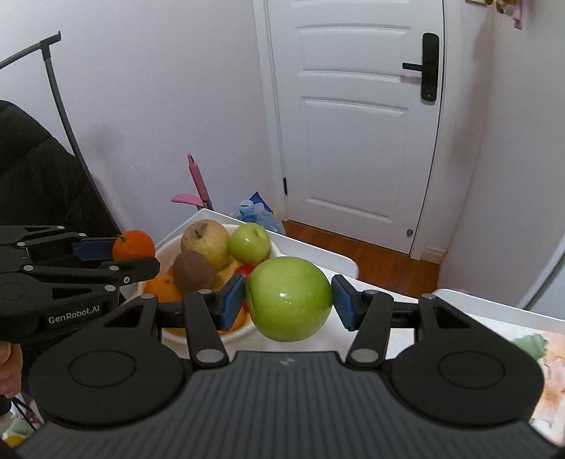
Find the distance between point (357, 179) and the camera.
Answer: 124.1 cm
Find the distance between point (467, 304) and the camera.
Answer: 25.8 cm
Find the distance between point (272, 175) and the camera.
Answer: 147.4 cm
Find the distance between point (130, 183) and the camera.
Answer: 74.1 cm
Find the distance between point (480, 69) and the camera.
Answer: 65.4 cm
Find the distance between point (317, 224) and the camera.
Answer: 154.4 cm
